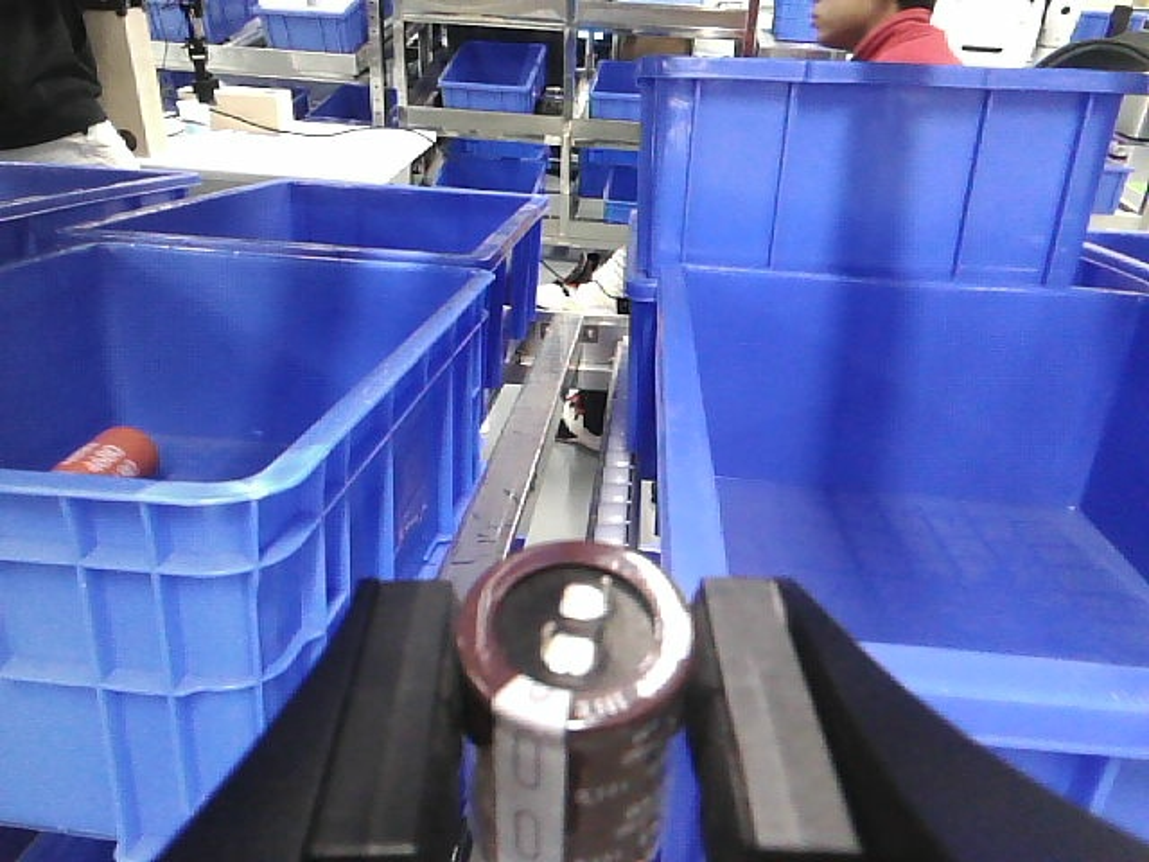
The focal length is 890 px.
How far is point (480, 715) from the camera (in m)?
0.09
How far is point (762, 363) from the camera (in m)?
0.66
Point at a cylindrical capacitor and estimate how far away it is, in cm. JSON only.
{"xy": [571, 667], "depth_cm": 9.5}
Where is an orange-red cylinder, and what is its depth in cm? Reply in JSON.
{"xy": [108, 455], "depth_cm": 61.2}
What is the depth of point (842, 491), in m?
0.68
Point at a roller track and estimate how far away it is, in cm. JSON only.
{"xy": [616, 471], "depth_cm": 68.0}
